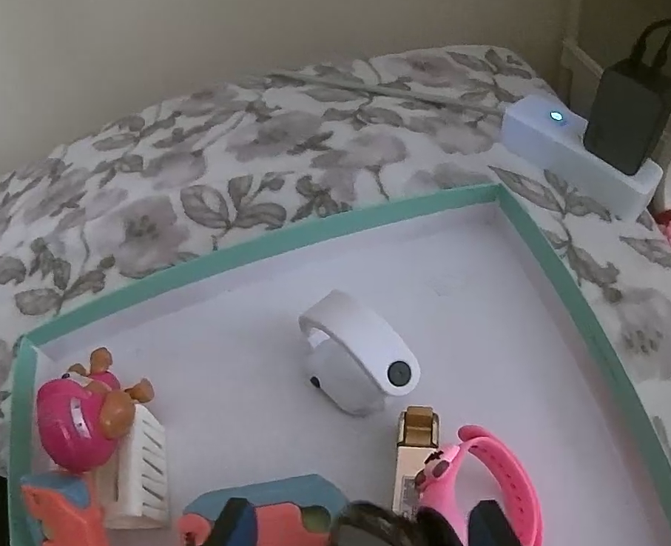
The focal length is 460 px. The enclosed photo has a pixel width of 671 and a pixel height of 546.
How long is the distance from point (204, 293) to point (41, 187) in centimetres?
28.5

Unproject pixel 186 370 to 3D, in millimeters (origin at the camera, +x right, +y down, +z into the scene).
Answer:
(-78, 48, 225)

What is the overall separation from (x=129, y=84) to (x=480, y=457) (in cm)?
49.3

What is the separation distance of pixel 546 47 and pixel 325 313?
0.49 meters

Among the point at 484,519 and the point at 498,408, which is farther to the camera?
the point at 498,408

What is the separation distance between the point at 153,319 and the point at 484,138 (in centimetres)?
26.0

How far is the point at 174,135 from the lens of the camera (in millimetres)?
383

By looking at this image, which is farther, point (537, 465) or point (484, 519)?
point (537, 465)

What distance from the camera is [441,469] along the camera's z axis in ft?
0.47

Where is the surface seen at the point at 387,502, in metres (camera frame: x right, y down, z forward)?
(0.021, 0.094, 0.171)

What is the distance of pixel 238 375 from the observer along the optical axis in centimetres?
21.8

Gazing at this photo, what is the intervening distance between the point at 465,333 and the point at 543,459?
0.07m

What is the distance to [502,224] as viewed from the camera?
248mm

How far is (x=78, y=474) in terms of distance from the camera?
0.496 ft

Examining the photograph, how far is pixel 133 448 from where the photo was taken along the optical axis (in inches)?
6.64

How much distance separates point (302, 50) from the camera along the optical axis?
454 mm

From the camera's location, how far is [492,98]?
36.3 centimetres

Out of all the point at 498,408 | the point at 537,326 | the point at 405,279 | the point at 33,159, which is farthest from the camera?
the point at 33,159

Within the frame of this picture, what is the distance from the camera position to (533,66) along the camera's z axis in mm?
484

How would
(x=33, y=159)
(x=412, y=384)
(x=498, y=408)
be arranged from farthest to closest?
(x=33, y=159) > (x=498, y=408) > (x=412, y=384)

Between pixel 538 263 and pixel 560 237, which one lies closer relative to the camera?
pixel 538 263

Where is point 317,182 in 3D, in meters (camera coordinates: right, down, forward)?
(-0.012, -0.061, 0.300)

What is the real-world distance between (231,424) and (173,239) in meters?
0.14
